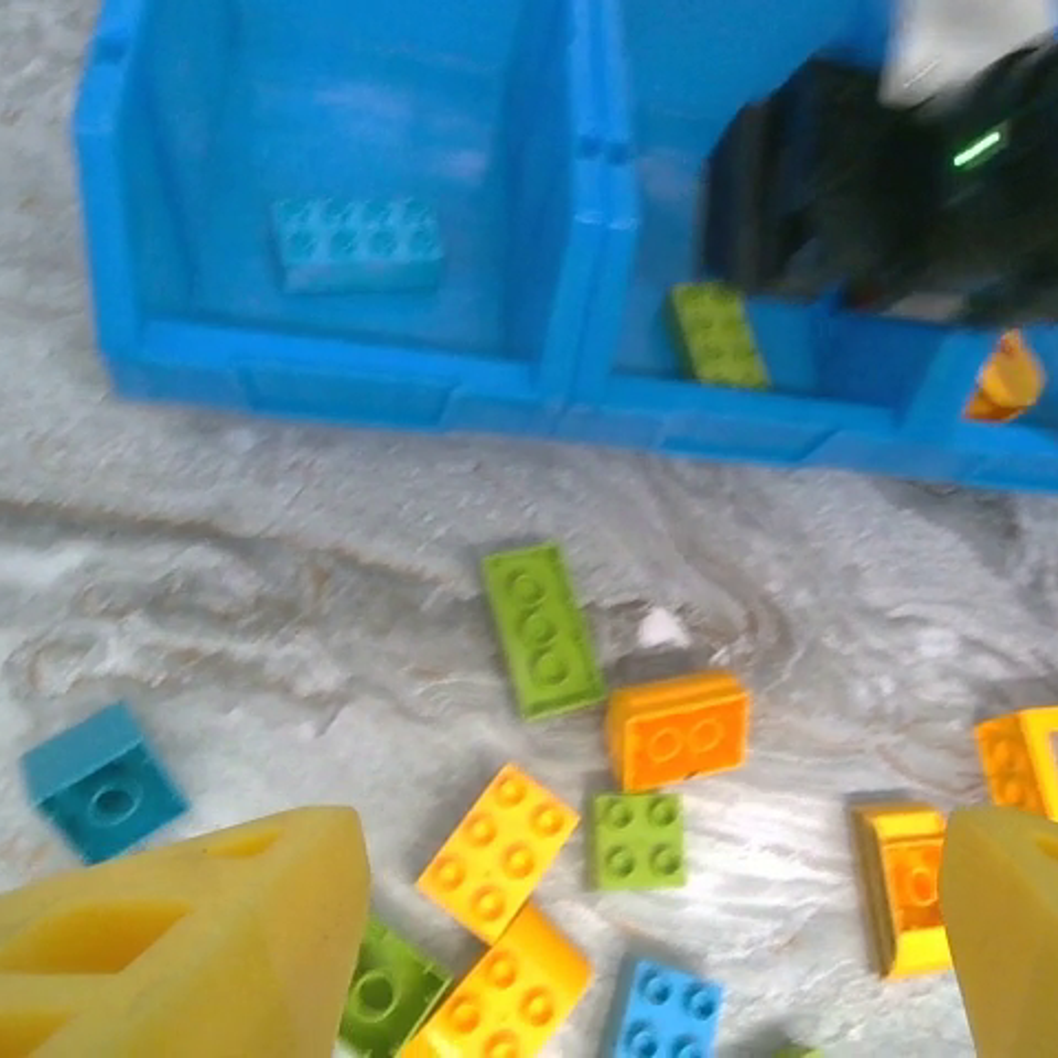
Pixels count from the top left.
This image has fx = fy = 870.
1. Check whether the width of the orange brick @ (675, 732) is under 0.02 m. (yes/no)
no
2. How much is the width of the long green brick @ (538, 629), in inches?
about 1.3 in
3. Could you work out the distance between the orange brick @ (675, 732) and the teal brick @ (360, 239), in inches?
about 9.2 in
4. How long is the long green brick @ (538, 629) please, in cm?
about 6.4 cm
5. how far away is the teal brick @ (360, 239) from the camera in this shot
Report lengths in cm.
about 35.1 cm
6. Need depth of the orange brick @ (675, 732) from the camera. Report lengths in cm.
about 30.9 cm
